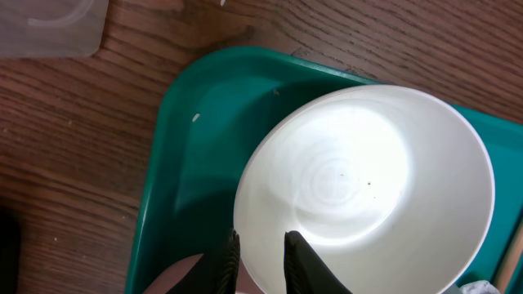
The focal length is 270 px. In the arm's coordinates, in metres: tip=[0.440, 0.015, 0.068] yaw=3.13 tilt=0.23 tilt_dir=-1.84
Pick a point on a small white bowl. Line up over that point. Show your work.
Small white bowl: pixel (368, 175)
Going straight down, the gripper lands at: (255, 190)
Offset right in the picture ≈ 0.069 m
Offset up in the picture ≈ 0.002 m
Picture right, in the arm's axes = (cos(yaw), sin(yaw)) = (cos(3.13), sin(3.13)) = (-1.000, 0.012)
Picture up, in the arm's axes = (-sin(yaw), cos(yaw)) = (-0.012, -1.000)
Move = offset right × picture right + offset up × picture up = 0.069 × (-1.000, 0.012) + 0.002 × (-0.012, -1.000) = (-0.069, -0.001) m
Target = tip + move = (0.440, 0.015) + (-0.069, -0.001) = (0.371, 0.014) m
Distance to move = √((-0.069)² + (-0.001)²) = 0.069 m
Lined up before moving (within 0.02 m)? 0.069 ≥ 0.02, so no
